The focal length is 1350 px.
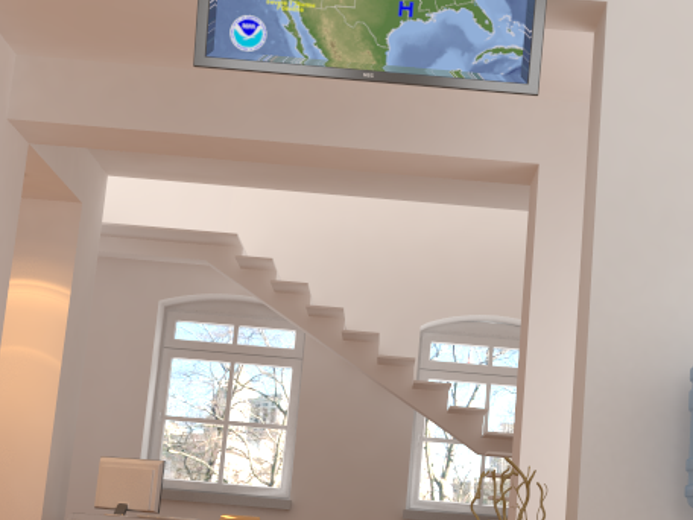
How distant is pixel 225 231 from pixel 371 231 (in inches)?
50.6

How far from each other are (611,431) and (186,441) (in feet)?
29.5

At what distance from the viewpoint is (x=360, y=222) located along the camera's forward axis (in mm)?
11940

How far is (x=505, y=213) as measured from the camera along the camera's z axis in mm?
11926

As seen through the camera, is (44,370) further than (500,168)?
Yes

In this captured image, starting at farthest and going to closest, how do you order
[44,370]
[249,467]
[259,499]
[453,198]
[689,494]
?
[249,467] > [259,499] > [453,198] > [44,370] > [689,494]

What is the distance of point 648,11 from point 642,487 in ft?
6.37

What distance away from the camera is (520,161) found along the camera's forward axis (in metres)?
7.94

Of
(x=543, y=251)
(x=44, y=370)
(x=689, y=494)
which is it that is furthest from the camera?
(x=44, y=370)

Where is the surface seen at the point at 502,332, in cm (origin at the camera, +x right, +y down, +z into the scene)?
(140, 65, 1206)

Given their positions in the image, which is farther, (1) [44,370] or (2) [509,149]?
(1) [44,370]

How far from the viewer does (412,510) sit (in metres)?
11.3

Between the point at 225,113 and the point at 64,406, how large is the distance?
10.1ft

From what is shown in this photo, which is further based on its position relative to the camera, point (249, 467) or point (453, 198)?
point (249, 467)

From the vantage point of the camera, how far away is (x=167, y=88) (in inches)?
318

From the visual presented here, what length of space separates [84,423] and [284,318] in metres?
1.99

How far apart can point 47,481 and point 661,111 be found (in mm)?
5876

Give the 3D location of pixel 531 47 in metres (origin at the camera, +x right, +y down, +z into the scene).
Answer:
(0.74, -0.85, 5.38)

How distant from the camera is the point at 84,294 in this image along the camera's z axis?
1035 centimetres

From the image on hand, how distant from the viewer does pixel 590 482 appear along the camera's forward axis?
5138 mm

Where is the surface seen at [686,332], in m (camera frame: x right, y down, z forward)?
(1.34, 0.28, 5.24)

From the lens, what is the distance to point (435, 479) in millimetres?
13540

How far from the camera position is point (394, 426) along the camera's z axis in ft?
38.0
